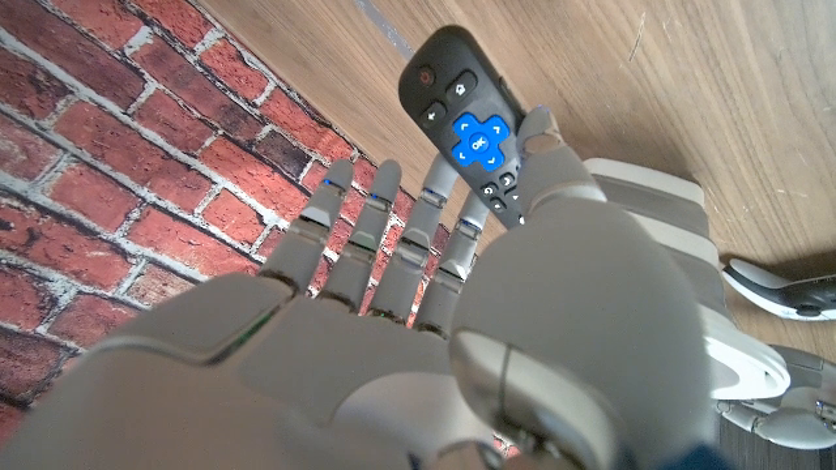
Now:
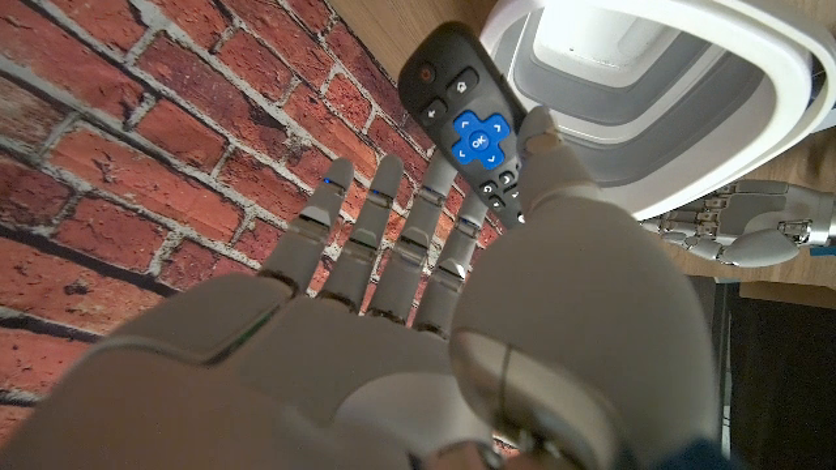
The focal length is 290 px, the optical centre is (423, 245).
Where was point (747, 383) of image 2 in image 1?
out of view
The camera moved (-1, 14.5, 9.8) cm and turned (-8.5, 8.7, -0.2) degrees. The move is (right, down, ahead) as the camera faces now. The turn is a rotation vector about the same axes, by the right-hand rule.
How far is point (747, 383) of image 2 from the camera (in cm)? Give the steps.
Match in image 1: out of view, so can't triangulate
Depth by eye ≈ 156.6 cm
